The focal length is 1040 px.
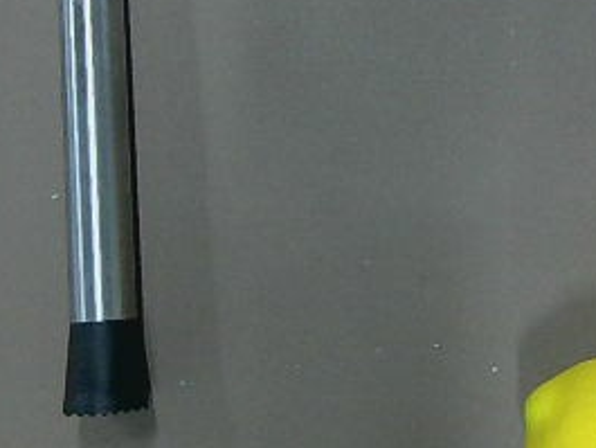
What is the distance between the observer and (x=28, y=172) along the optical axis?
1.441 ft

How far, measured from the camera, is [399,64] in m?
0.41

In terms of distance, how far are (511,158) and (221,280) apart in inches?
4.91

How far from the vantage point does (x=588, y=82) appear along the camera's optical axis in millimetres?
394

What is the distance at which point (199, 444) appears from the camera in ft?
1.38

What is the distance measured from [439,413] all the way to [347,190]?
9.4cm

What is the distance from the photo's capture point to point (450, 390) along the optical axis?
15.77 inches

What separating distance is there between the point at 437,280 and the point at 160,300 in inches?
4.38

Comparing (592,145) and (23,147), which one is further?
(23,147)

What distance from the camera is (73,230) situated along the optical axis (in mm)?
412

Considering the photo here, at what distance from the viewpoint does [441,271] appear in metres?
0.40

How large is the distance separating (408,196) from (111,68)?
12.7cm

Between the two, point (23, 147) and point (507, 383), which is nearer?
point (507, 383)

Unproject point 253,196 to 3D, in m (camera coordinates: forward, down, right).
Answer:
(0.419, -0.011, -0.018)

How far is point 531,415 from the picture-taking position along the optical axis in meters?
0.36

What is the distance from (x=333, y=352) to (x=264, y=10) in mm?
140

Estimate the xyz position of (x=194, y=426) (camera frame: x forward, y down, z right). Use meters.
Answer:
(0.421, 0.080, -0.040)

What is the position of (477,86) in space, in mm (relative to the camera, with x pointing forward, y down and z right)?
(403, -54, 71)

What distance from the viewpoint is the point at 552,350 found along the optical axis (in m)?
0.39

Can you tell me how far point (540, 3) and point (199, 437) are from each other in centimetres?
21.8
